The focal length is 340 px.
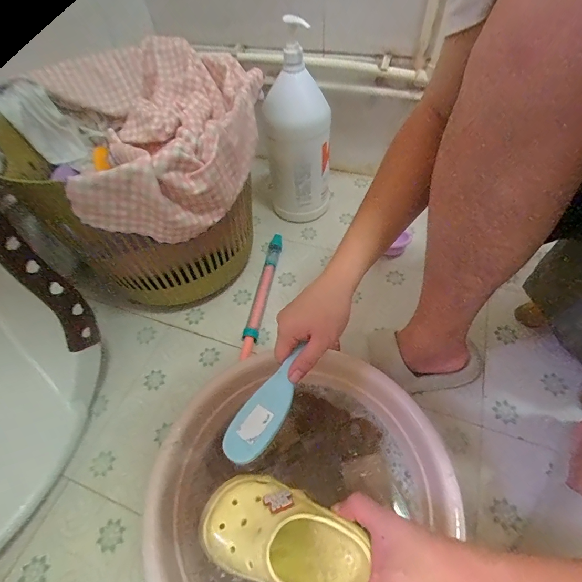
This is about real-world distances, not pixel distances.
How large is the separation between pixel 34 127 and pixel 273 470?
2.188ft

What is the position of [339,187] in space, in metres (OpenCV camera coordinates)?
(0.126, -0.269, 0.882)

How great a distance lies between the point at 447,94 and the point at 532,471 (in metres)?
0.535

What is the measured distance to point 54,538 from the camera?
50.1 cm

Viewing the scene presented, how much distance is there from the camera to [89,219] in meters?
0.453

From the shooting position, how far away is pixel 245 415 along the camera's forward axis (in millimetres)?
382

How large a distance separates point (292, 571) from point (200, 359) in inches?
15.91

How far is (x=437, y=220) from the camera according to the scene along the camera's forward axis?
0.362 m

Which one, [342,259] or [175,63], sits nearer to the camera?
[342,259]

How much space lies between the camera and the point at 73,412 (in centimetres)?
55.1

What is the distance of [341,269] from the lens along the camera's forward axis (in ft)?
1.290

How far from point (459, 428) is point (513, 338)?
0.210 metres

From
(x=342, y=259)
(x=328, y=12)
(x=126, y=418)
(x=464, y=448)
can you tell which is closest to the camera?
(x=342, y=259)

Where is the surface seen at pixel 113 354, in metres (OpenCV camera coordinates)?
(-0.346, 0.124, 0.661)

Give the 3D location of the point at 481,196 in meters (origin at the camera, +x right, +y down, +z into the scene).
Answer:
(0.166, -0.082, 0.296)

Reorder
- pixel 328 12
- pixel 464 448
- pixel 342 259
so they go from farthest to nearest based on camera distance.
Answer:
pixel 328 12 > pixel 464 448 > pixel 342 259

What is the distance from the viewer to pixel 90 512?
1.697ft

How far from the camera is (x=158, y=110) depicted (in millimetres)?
572

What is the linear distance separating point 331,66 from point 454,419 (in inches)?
28.15

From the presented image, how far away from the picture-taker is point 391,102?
80.7 centimetres

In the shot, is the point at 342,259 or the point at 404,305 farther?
the point at 404,305

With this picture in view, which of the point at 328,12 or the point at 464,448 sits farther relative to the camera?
the point at 328,12

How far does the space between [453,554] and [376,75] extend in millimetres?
784
